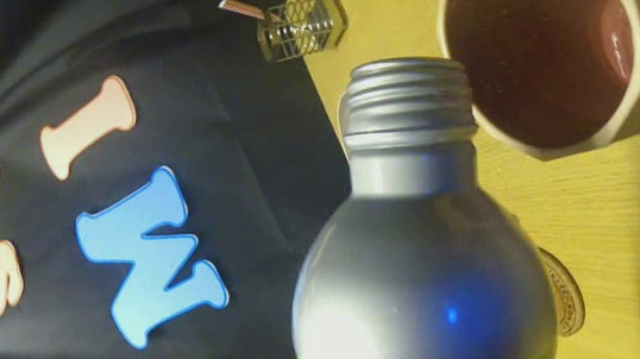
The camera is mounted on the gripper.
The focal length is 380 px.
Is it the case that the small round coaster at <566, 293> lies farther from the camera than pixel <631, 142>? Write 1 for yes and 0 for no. 1
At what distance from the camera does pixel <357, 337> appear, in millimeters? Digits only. 66
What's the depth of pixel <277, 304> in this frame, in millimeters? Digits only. 726
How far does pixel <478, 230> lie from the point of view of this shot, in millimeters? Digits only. 72
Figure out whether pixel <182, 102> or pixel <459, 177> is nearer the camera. pixel <459, 177>
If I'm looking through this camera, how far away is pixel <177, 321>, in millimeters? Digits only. 697
